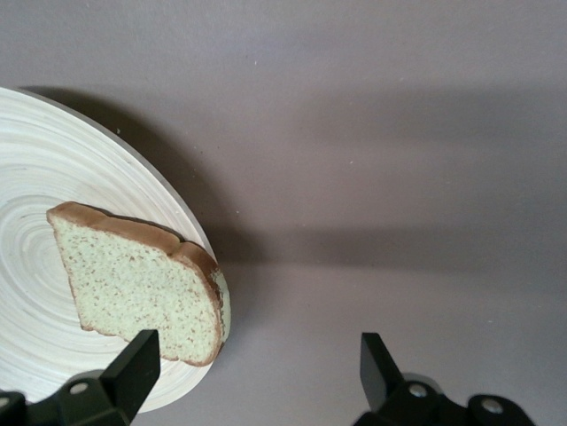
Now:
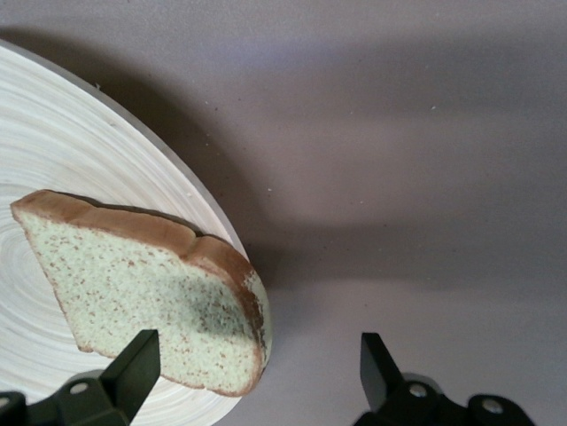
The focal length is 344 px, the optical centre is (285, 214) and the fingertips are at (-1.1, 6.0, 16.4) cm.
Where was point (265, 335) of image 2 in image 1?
[224, 315]
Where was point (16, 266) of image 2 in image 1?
[38, 259]
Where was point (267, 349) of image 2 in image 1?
[226, 326]
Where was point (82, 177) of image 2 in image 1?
[101, 194]
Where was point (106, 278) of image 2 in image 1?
[112, 269]
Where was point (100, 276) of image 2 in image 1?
[107, 267]
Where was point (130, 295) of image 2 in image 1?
[128, 283]
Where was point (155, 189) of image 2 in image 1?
[153, 207]
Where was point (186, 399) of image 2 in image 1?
[164, 374]
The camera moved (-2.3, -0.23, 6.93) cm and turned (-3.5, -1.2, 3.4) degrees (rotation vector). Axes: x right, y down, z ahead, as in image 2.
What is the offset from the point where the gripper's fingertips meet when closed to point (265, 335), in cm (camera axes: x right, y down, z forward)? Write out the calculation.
In image 1: (224, 315)
Lens distortion: small
Without the rotation = (224, 315) rotated by (3.5, 1.2, -3.4) degrees = (238, 295)
Parallax in y = 295 - 335 = -40 px
Pixels from centre = 295 - 214 = 81 px
Depth = (focal length * move down - pixels from centre * move ahead) / parallax = (344 * (-0.23) - 81 * 6.93) / (-40) = (-79.12 - 561.33) / (-40) = -640.45 / (-40) = 16.0 cm
Right of the camera = (x - centre x) * depth / focal length = (265 - 285) * 16.0 / 344 = -0.9 cm
Down from the camera = (y - centre y) * depth / focal length = (335 - 214) * 16.0 / 344 = 5.6 cm
Offset = (right, down, depth) - fingertips = (-0.9, 5.6, 16.0) - (-1.1, 6.0, 16.4) = (0.2, -0.4, -0.4) cm
Between the fingers? yes
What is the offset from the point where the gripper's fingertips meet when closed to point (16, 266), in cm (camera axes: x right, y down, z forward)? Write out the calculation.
In image 1: (38, 259)
Lens distortion: small
Without the rotation = (38, 259) rotated by (3.5, 1.2, -3.4) degrees = (53, 251)
Parallax in x = 53 - 16 = 37 px
Pixels from centre = 53 - 285 = -232 px
Depth = (focal length * move right - pixels from centre * move ahead) / parallax = (344 * (-2.3) - (-232) * 6.93) / 37 = (-791.2 - (-1607.76)) / 37 = 816.56 / 37 = 22.1 cm
Right of the camera: about -17.5 cm
Down from the camera: about 3.4 cm
Offset = (right, down, depth) - fingertips = (-17.5, 3.4, 22.1) - (-1.1, 6.0, 16.4) = (-16.4, -2.6, 5.7) cm
Between the fingers? no
